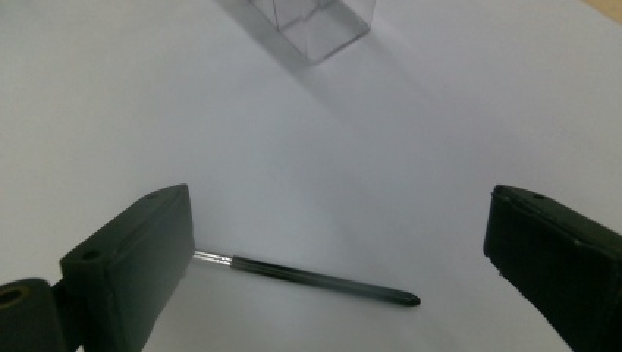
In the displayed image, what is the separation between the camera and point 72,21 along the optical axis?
0.832ft

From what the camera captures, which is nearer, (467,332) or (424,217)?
(467,332)

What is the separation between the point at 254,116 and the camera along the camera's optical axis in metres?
0.214

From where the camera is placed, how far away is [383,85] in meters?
0.219

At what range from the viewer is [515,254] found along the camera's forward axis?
8.1 cm

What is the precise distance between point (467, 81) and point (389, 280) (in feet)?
0.475

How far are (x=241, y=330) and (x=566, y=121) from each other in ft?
0.772

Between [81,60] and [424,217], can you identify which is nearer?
[424,217]

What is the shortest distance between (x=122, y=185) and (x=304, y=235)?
0.391 ft

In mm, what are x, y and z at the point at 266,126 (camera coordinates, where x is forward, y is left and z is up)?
(211, 29, 32)

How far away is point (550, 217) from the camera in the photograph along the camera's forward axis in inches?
2.75

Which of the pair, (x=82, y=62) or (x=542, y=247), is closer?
(x=542, y=247)

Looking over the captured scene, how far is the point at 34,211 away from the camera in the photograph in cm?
19.6

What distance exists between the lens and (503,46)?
22.7 centimetres

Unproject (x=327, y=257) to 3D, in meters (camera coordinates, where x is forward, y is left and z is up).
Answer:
(0.178, -0.010, -0.046)

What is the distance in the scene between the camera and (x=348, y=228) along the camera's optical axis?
18.4 cm

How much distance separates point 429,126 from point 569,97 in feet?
0.319

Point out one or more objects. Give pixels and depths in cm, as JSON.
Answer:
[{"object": "pen", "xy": [308, 277], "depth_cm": 17.1}]
